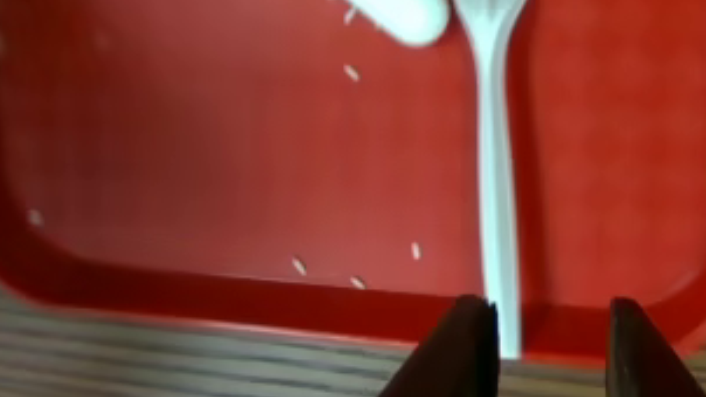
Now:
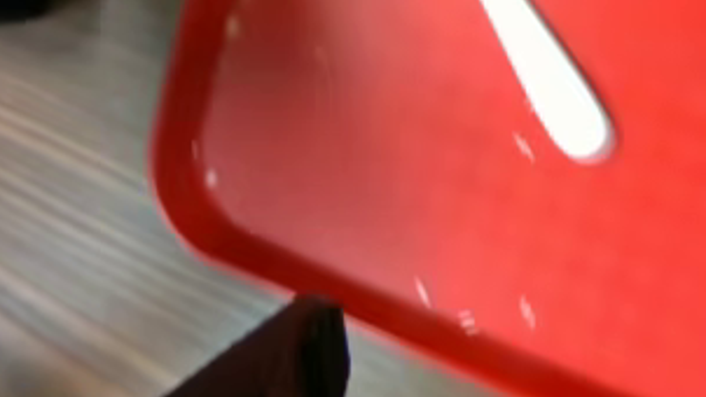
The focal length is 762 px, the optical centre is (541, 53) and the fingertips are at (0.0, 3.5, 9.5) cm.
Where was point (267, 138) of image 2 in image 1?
[79, 156]
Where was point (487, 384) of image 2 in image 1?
[400, 342]
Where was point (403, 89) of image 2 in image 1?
[204, 52]
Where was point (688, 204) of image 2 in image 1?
[548, 74]
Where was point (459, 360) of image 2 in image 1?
[358, 329]
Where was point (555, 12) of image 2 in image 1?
out of view
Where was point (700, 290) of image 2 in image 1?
[589, 165]
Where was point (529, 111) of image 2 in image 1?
[350, 19]
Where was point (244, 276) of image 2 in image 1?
[104, 314]
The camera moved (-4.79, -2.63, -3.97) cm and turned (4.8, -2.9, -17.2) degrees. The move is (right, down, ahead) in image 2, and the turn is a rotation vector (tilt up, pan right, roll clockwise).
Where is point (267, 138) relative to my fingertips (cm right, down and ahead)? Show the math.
Same point in image 1: (79, 156)
Lens distortion: small
With the camera's turn undone = (79, 156) rotated by (-4.8, 2.9, 17.2) degrees = (108, 83)
Parallax in x = 108 - 267 = -159 px
Pixels from centre = 108 - 541 = -433 px
Depth = (focal length * move right - pixels from centre * move ahead) / parallax = (762 * (-4.79) - (-433) * (-3.97)) / (-159) = (-3649.98 - 1719.01) / (-159) = -5368.99 / (-159) = 33.8 cm
Right of the camera = (x - centre x) * depth / focal length = (267 - 541) * 33.8 / 762 = -12.2 cm
Down from the camera = (y - centre y) * depth / focal length = (138 - 53) * 33.8 / 762 = 3.8 cm
From the fingertips = (right, down, depth) - fingertips = (-12.2, 3.8, 33.8) - (0.0, 3.5, 9.5) = (-12.2, 0.3, 24.3) cm
Between the fingers? no
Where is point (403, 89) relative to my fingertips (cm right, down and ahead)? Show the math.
Same point in image 1: (204, 52)
Lens distortion: small
With the camera's turn undone = (204, 52) rotated by (-4.8, 2.9, 17.2) degrees = (255, 22)
Parallax in x = 255 - 403 = -148 px
Pixels from centre = 255 - 541 = -286 px
Depth = (focal length * move right - pixels from centre * move ahead) / parallax = (762 * (-4.79) - (-286) * (-3.97)) / (-148) = (-3649.98 - 1135.42) / (-148) = -4785.4 / (-148) = 32.3 cm
Right of the camera = (x - centre x) * depth / focal length = (403 - 541) * 32.3 / 762 = -5.8 cm
Down from the camera = (y - centre y) * depth / focal length = (89 - 53) * 32.3 / 762 = 1.5 cm
From the fingertips = (right, down, depth) - fingertips = (-5.8, 1.5, 32.3) - (0.0, 3.5, 9.5) = (-5.8, -2.0, 22.8) cm
Between the fingers? no
